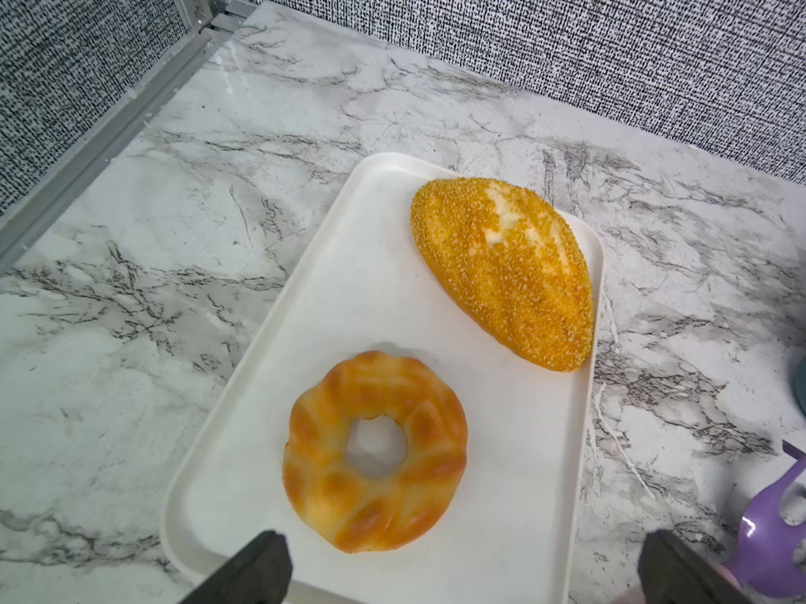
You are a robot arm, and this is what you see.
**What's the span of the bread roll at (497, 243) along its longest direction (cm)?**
~15.7 centimeters.

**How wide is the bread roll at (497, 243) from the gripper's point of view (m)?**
~0.086 meters.

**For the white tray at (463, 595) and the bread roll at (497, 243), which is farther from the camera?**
The bread roll.

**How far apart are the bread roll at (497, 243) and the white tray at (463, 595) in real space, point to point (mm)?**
~193 millimeters.

